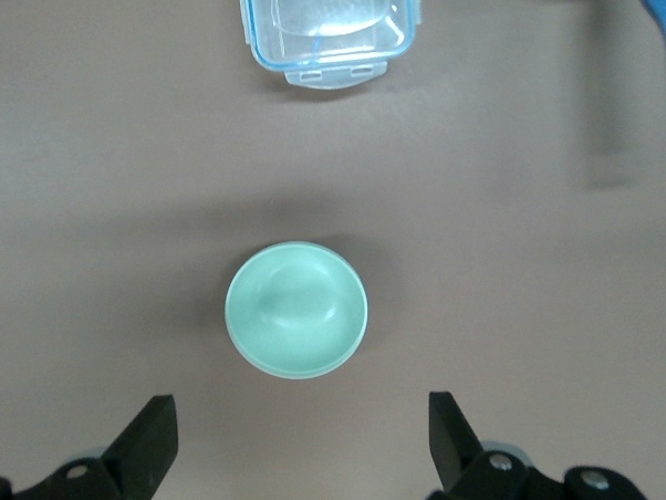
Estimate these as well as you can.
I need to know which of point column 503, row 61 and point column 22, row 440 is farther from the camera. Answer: Point column 22, row 440.
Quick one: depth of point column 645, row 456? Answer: 49.2 cm.
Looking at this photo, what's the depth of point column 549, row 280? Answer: 44.5 cm.
